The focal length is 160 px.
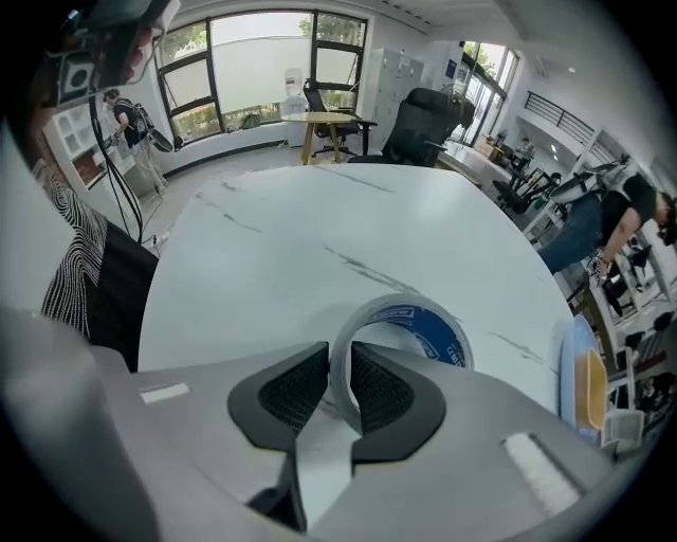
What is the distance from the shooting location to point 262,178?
0.255m

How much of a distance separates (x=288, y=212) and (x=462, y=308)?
0.245 metres

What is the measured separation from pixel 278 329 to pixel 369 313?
0.077 metres

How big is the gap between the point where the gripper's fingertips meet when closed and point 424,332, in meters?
0.079

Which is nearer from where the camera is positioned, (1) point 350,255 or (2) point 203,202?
(1) point 350,255

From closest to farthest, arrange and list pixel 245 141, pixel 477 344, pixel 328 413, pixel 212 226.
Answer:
pixel 328 413 → pixel 477 344 → pixel 212 226 → pixel 245 141

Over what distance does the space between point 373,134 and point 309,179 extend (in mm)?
3328

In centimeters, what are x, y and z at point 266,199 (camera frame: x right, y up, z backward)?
(-11.1, 10.1, -22.0)

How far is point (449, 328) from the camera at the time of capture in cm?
10.5

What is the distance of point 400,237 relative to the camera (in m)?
0.197

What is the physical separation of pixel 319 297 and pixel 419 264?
0.395ft

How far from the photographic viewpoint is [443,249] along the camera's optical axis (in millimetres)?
194

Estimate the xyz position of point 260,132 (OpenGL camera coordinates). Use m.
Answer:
(-1.457, 2.472, -2.279)

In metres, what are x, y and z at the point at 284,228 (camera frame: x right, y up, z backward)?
(-0.068, 0.047, -0.189)

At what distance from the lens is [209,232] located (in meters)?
0.177

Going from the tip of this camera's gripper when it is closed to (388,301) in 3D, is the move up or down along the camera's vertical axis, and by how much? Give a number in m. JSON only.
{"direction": "up", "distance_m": 0.029}

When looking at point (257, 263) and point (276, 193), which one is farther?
point (276, 193)

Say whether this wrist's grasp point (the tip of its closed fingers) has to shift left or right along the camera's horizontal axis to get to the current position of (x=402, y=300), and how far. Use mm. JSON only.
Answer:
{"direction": "right", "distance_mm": 52}

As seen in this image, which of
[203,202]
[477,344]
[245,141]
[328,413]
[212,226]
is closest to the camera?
[328,413]

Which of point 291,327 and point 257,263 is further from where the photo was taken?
point 257,263

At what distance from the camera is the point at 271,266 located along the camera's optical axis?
15.8cm

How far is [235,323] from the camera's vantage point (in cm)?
12.2

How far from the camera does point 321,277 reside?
15.5 cm

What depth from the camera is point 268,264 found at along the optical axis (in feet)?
0.522

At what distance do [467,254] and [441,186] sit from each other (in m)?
0.205

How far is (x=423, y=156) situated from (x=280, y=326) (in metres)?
1.488

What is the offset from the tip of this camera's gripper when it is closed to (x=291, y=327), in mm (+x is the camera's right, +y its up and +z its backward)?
(-33, 1, -20)
